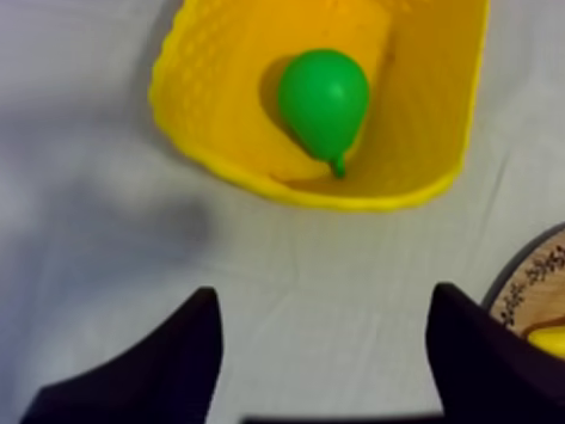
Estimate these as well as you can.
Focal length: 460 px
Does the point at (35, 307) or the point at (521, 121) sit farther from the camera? The point at (521, 121).
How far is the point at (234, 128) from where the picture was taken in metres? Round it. 0.36 m.
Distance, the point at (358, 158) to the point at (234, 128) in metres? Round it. 0.10 m.
